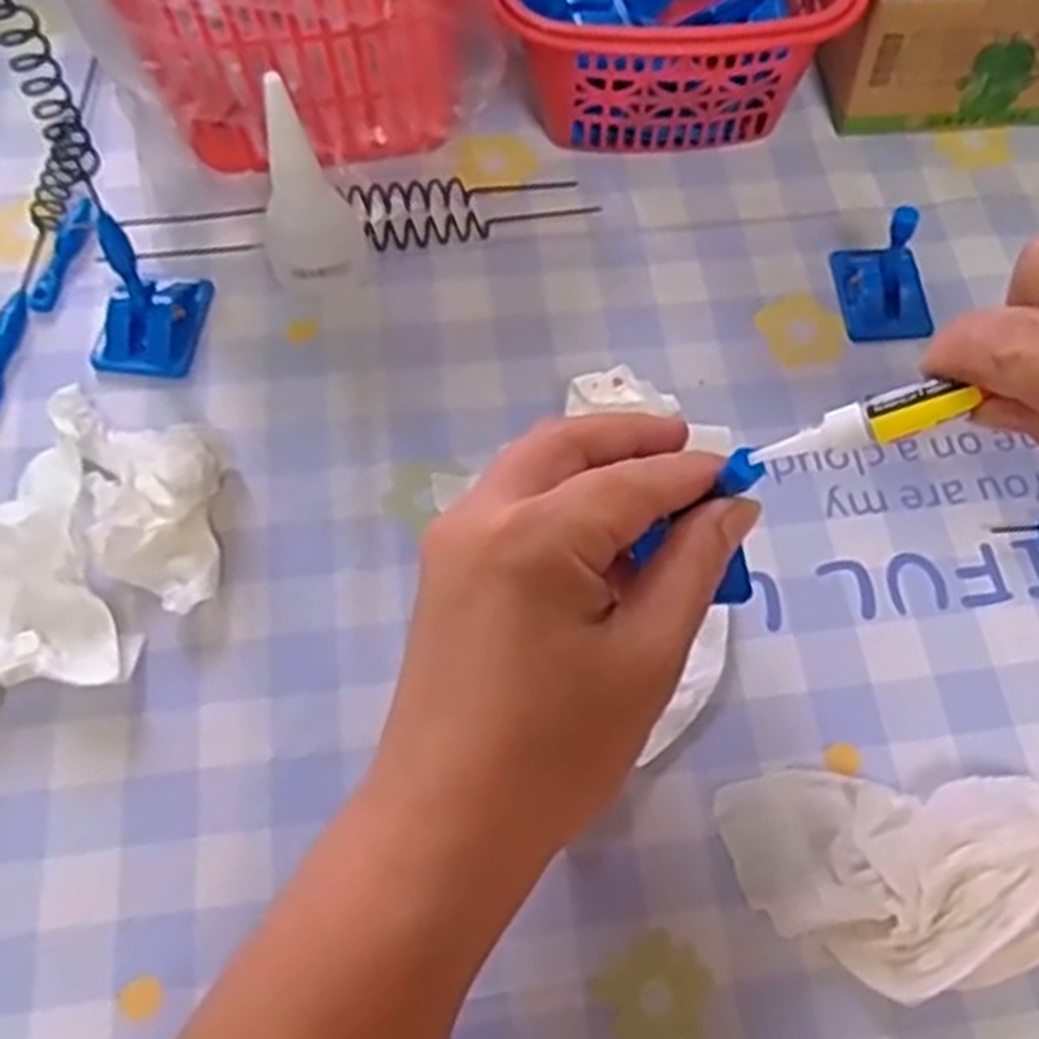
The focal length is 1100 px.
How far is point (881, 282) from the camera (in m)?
0.41
